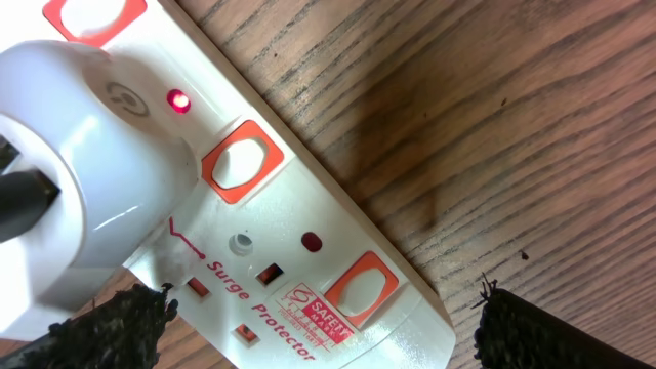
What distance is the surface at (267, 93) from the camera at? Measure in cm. 11.2
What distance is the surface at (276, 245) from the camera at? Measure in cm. 10.1
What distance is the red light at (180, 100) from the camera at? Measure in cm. 9.1
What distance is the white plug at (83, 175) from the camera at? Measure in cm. 6.1
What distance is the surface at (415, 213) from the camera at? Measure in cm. 12.1
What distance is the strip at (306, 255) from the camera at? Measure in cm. 10.2
